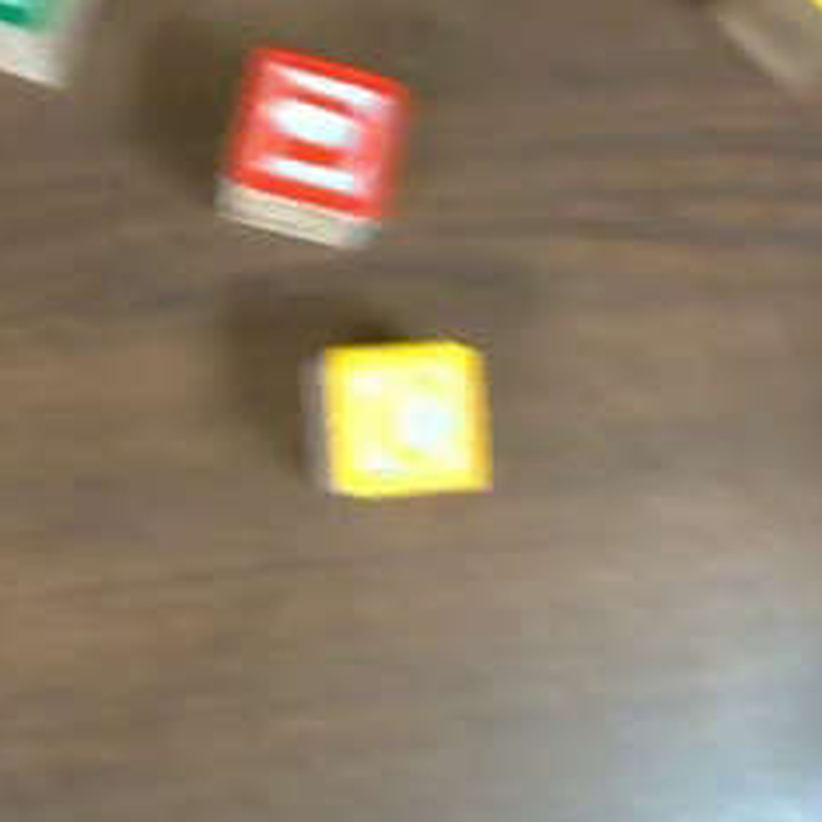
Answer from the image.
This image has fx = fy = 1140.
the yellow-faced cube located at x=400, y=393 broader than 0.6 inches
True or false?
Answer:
True.
